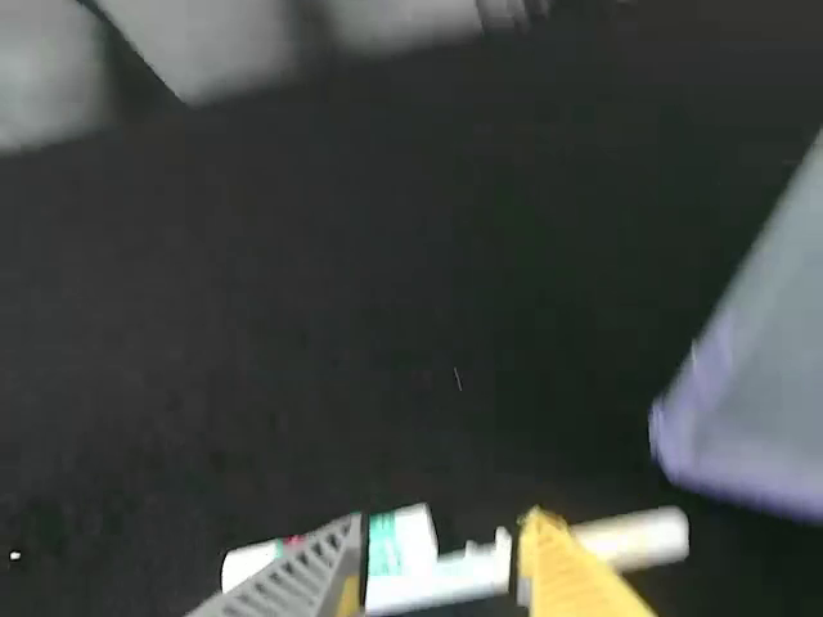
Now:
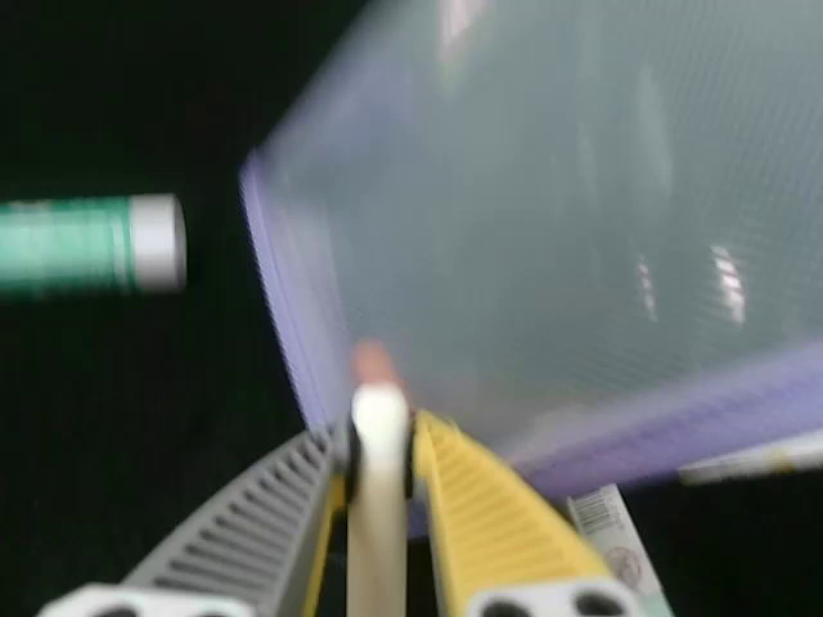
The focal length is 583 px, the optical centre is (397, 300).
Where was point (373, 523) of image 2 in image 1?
out of view
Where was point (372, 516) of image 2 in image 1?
out of view
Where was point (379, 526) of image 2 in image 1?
out of view
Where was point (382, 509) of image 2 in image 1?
out of view
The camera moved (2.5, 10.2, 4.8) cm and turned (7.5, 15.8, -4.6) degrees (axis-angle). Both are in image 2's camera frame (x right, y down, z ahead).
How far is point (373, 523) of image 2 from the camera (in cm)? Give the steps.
Match in image 1: out of view, so can't triangulate
Depth by eye ≈ 11.4 cm
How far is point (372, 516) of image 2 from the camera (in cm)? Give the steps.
Match in image 1: out of view, so can't triangulate
Depth by eye ≈ 11.5 cm
